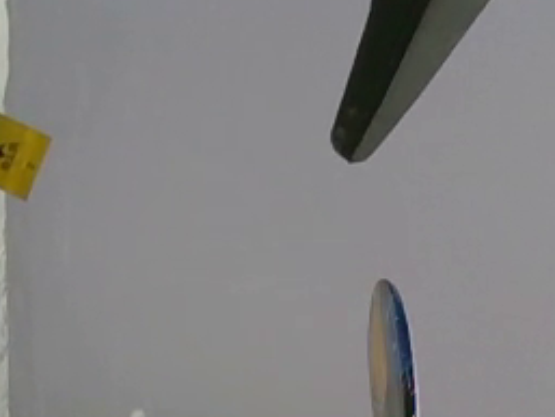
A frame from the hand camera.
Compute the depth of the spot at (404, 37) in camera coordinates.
15.8 centimetres
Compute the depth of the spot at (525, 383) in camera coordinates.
70.4 centimetres
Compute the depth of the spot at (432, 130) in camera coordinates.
64.8 centimetres
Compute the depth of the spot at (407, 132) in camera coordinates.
64.6 centimetres
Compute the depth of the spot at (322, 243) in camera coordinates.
67.1 centimetres
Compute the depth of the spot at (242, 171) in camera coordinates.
65.3 centimetres
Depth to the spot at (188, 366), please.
69.7 centimetres
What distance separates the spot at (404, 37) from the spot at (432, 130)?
50.0 centimetres
